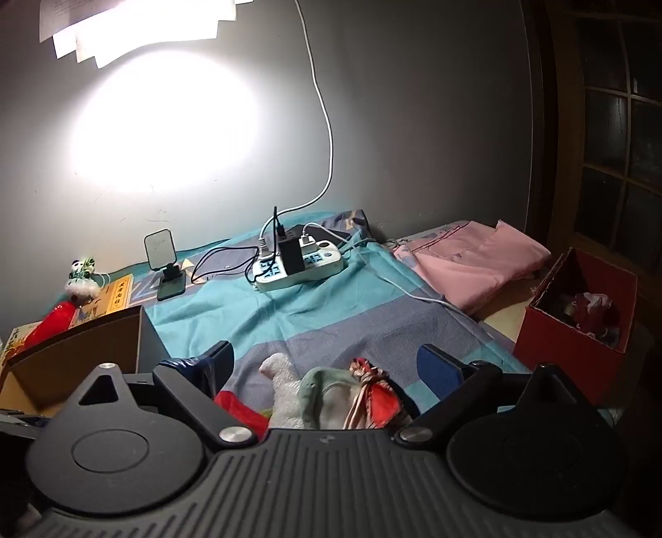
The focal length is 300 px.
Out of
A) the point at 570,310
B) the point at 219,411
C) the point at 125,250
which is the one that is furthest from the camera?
the point at 125,250

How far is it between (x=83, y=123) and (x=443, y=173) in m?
1.099

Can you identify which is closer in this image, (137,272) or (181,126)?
(181,126)

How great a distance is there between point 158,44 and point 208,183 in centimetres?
40.7

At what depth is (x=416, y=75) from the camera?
80.2cm

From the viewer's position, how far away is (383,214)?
0.941 metres

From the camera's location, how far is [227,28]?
1.865ft

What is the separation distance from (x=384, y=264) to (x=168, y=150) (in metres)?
0.579

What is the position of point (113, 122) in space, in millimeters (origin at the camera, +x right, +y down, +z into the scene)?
(-528, -360, 555)

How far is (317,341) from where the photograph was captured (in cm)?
43.3

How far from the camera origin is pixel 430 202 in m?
0.992

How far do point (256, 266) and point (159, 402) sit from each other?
548 mm

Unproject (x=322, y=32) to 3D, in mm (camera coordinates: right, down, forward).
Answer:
(-19, -640, 657)

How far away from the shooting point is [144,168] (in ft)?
2.083

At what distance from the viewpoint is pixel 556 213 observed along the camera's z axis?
46.41 inches

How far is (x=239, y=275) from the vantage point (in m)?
0.650

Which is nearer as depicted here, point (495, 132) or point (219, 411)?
point (219, 411)

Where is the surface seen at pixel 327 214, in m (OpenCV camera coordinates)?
(-0.007, -0.156, 0.869)

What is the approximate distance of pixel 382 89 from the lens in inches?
30.89

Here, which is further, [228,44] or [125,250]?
[125,250]

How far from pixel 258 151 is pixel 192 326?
1.545 ft

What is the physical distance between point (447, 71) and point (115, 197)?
1070 millimetres

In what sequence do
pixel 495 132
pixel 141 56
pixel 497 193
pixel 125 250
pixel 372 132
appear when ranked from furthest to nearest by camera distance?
pixel 497 193, pixel 495 132, pixel 372 132, pixel 125 250, pixel 141 56
